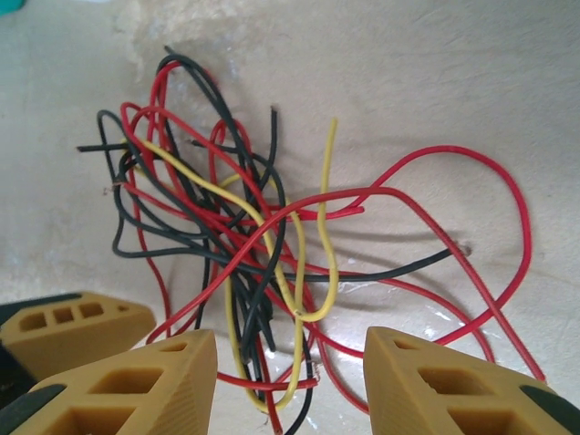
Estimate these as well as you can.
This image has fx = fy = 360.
[INFO] true distance the point at column 230, row 116 to the point at column 400, row 174: 9 cm
[INFO] the point at column 230, row 116 camera distance: 19 cm
[INFO] range to the point at column 471, row 318: 16 cm
[INFO] measured distance the point at column 471, row 318 to the point at column 334, row 398: 8 cm
[INFO] viewer distance to the point at column 86, row 197: 26 cm
